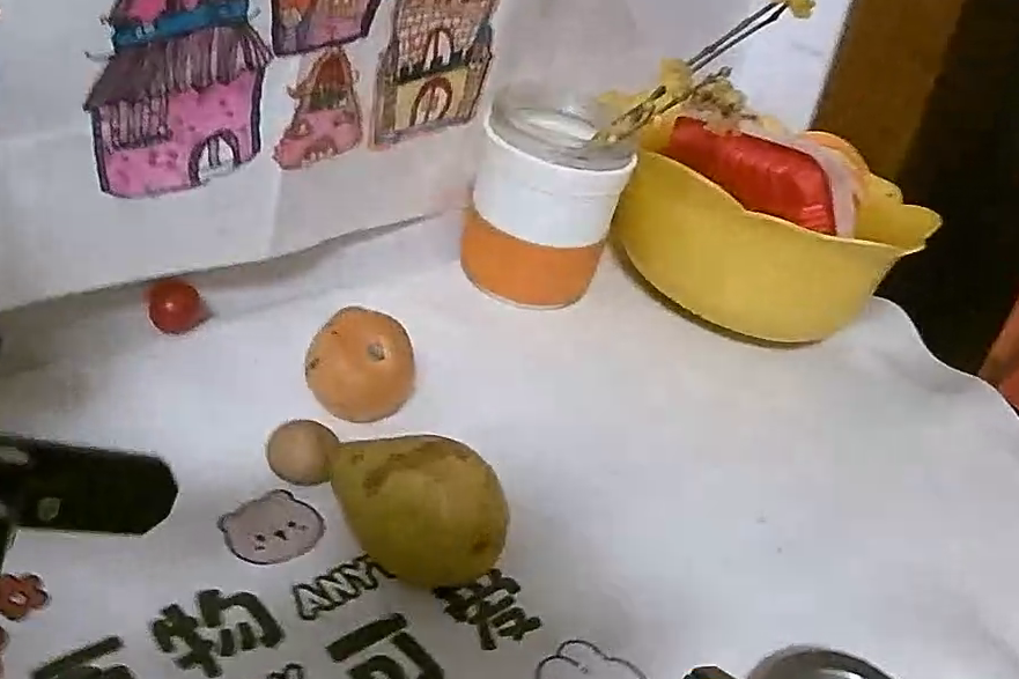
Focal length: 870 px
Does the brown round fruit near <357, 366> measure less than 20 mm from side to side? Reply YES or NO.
NO
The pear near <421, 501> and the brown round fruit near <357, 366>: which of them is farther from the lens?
the brown round fruit
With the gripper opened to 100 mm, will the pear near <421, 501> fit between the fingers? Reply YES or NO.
YES
